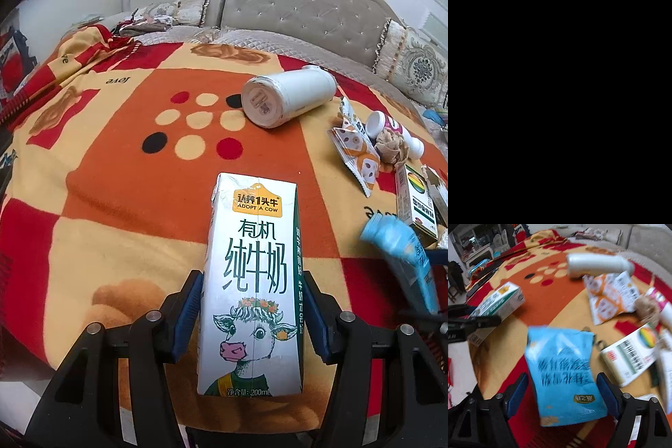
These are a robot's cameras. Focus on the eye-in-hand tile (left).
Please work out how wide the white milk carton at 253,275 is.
0.046m.
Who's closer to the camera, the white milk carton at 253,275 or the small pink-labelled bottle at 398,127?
The white milk carton.
